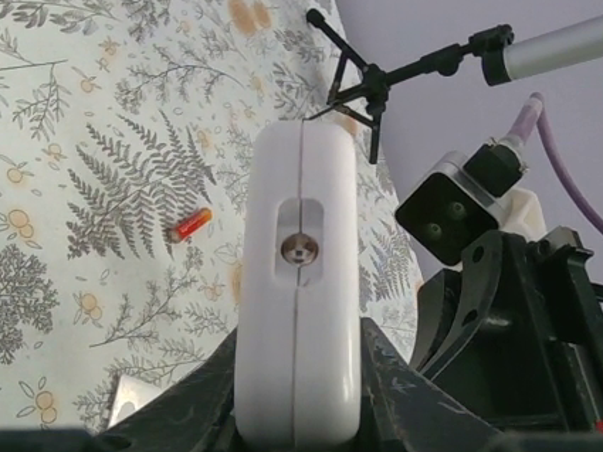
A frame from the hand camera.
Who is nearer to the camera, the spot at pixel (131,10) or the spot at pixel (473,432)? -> The spot at pixel (473,432)
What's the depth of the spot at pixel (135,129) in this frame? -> 419 mm
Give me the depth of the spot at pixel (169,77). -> 465 mm
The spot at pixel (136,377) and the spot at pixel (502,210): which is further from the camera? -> The spot at pixel (136,377)
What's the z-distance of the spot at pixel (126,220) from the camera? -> 392 mm
